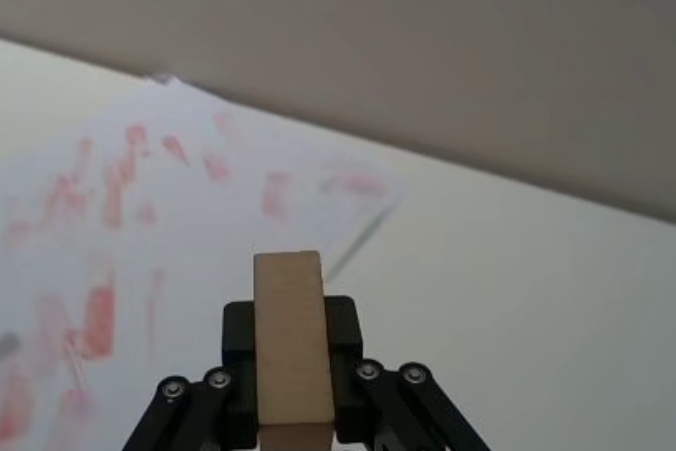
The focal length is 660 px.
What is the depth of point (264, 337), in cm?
15.3
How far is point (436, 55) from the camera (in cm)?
38.3
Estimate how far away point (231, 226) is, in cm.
36.3
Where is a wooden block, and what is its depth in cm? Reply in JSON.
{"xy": [297, 407], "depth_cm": 14.2}
